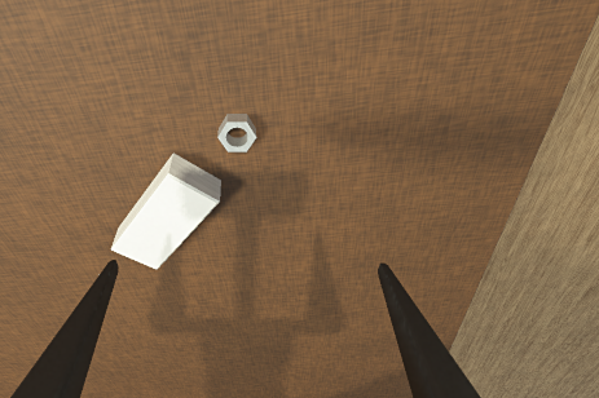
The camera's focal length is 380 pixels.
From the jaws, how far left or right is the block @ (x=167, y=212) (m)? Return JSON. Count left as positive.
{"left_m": 0.050}

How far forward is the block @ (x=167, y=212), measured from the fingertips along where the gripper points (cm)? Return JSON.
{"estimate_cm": 8.6}

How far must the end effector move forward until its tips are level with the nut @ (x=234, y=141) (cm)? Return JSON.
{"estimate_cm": 10.7}

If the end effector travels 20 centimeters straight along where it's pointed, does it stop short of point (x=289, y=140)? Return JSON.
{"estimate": false}

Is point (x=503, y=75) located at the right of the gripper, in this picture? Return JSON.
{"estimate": true}

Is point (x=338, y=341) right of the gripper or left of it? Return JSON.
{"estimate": "right"}

